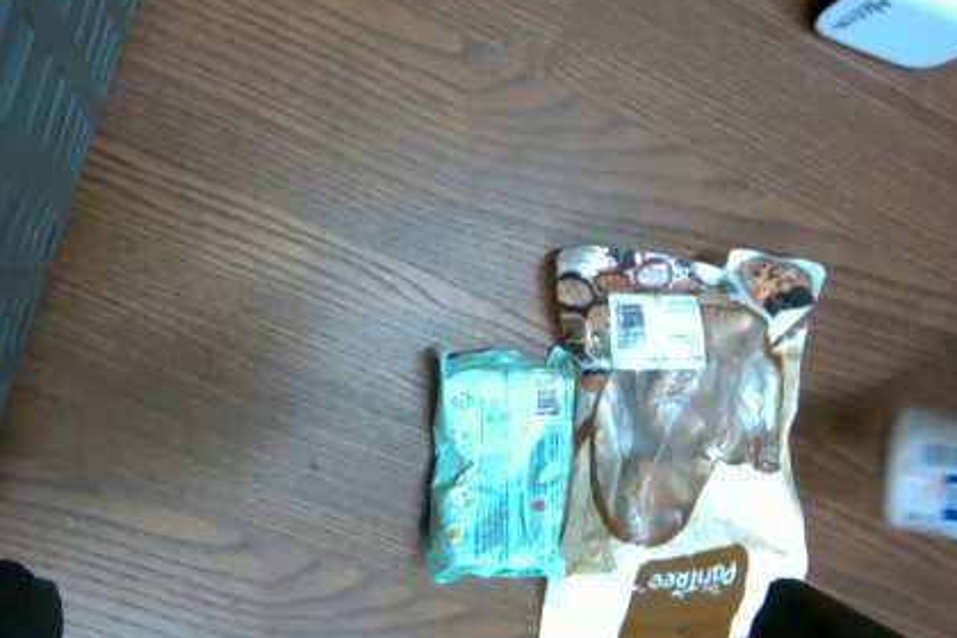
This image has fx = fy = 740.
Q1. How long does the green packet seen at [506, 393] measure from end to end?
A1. 115 mm

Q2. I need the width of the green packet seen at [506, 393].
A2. 69 mm

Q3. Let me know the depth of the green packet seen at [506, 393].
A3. 381 mm

